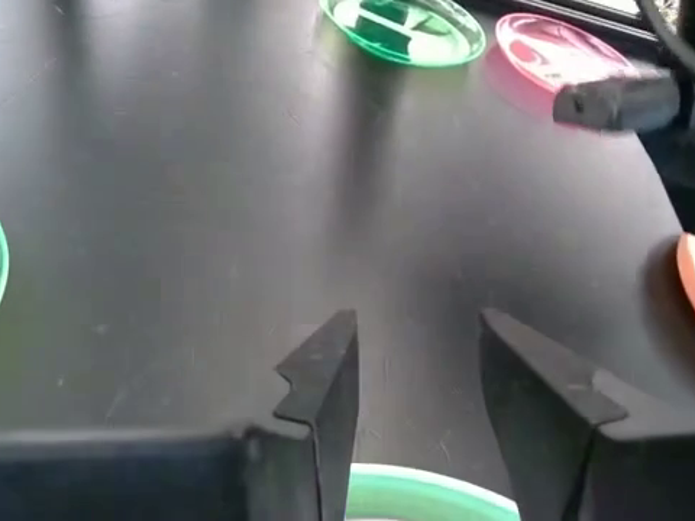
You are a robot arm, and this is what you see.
Input: how much further is the surface at (504, 97) than the surface at (578, 284) from the cam
(Unit: meters)
Output: 0.120
Input: how much further is the surface at (540, 223) than the surface at (89, 188) from the cam
(Unit: meters)
Output: 0.061
Input: how much further is the surface at (358, 145) than the surface at (246, 275) from the cam
(Unit: meters)
Output: 0.082
Input: how far away is the surface at (320, 77) from the camera in this shot
(Unit: meters)
Output: 0.359
Input: Checking: how far is the surface at (578, 284) from the surface at (540, 223)? (Unit: meters)
Output: 0.050
